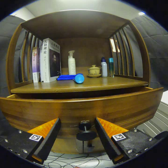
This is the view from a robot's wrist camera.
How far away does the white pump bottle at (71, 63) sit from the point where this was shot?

43.1 centimetres

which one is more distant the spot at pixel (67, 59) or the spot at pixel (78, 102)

the spot at pixel (67, 59)

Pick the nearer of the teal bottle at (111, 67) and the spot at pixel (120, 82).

the spot at pixel (120, 82)

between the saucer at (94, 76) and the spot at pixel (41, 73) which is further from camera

the saucer at (94, 76)

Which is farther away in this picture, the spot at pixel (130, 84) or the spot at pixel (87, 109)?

the spot at pixel (130, 84)

